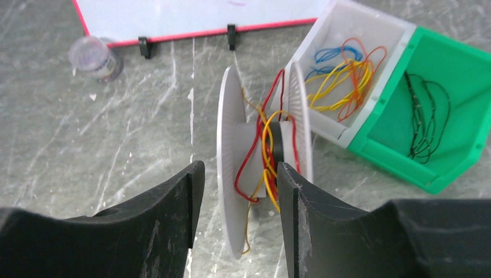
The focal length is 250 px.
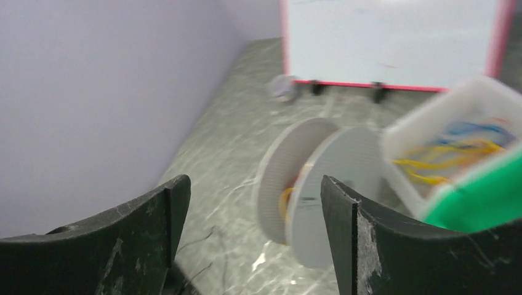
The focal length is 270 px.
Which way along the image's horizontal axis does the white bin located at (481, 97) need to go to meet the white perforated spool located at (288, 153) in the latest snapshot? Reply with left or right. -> left
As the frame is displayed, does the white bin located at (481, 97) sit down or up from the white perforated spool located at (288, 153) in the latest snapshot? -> up
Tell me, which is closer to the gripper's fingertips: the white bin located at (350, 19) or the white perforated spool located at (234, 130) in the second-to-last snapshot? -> the white perforated spool
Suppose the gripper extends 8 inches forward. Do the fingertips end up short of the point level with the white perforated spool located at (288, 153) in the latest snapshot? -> no
